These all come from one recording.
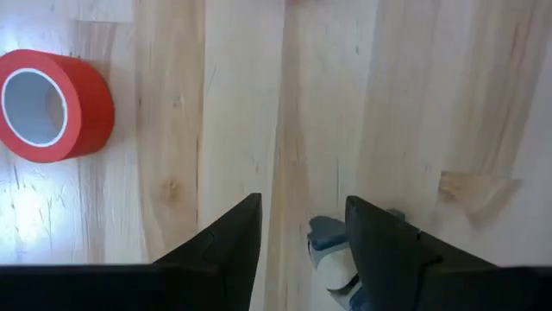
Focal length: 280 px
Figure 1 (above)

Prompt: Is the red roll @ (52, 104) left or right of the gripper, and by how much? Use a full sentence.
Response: The TCP must translate sideways to align with the red roll @ (52, 104), by 15.5cm to the left.

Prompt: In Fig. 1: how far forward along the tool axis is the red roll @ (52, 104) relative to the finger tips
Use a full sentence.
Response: The red roll @ (52, 104) lies ahead of the gripper tips, along the gripper axis, by 8.1cm.

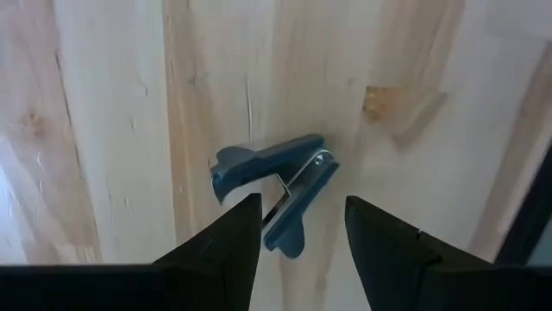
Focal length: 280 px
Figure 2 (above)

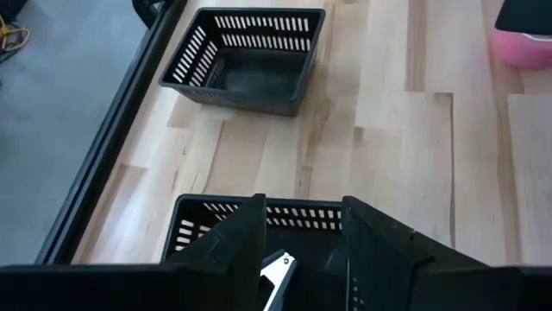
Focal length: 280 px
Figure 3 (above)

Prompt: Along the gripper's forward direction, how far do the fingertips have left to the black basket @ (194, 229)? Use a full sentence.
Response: Counting only the direction the gripper points, the black basket @ (194, 229) is ahead of the jaw tips by 11.0cm.

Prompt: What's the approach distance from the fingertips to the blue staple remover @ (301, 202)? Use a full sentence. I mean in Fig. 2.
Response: The forward distance from the fingertips along the gripper's axis to the blue staple remover @ (301, 202) is 2.3cm.

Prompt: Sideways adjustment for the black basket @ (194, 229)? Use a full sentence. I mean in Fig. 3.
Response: Relative to the jaws, the side-to-side position of the black basket @ (194, 229) is 8.4cm to the left.

